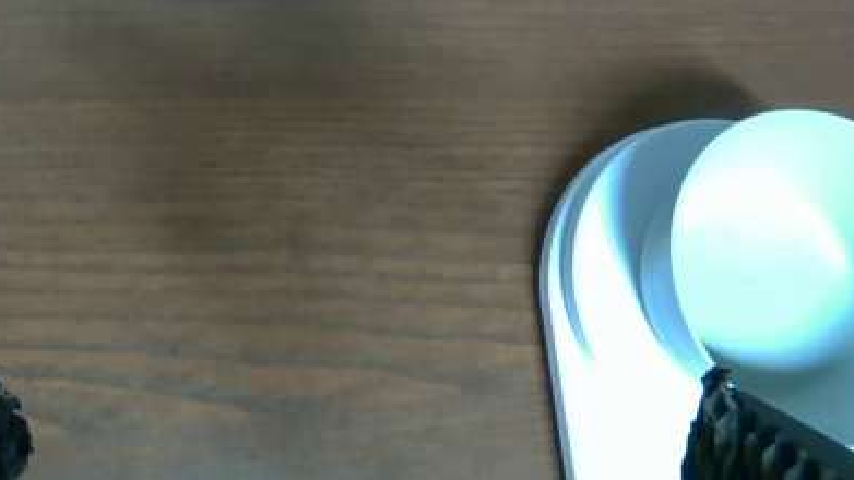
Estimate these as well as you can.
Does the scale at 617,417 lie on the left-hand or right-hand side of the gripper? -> right
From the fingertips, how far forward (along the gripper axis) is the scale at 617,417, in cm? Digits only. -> 14.0
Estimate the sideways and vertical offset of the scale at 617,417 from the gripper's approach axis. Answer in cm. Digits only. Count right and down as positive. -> 10.2, 13.7
